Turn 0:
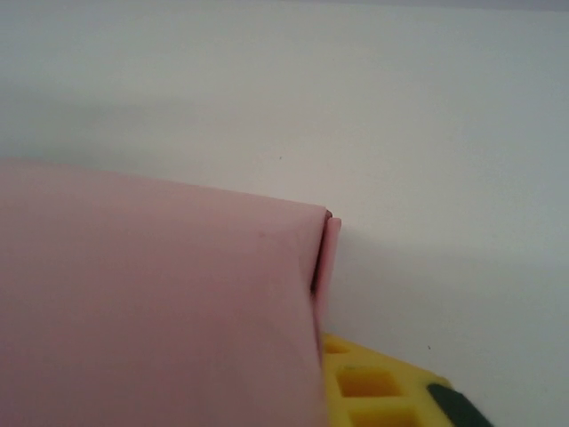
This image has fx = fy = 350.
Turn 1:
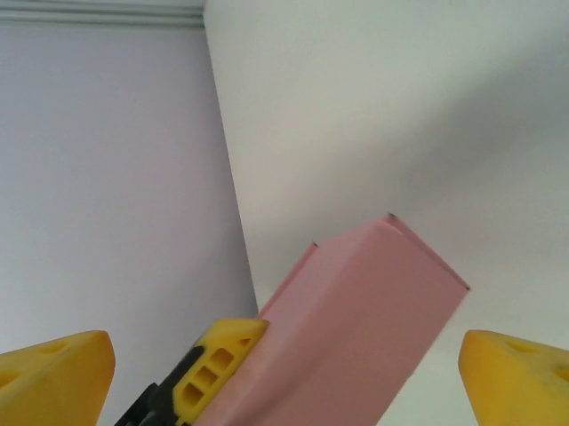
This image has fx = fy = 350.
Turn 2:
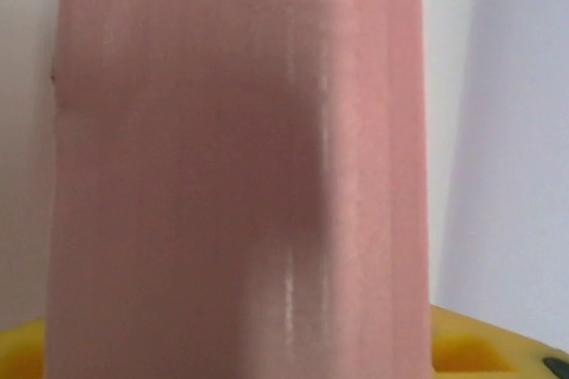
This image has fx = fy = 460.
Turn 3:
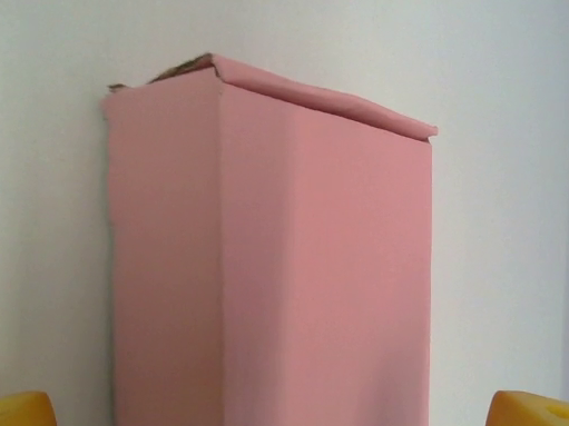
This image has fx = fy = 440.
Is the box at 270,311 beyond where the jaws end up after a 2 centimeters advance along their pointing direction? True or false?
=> false
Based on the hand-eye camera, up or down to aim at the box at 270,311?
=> up
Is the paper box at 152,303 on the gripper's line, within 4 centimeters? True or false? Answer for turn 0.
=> false
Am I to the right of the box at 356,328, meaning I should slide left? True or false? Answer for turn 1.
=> false
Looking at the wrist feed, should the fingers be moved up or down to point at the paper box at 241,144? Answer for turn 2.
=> up
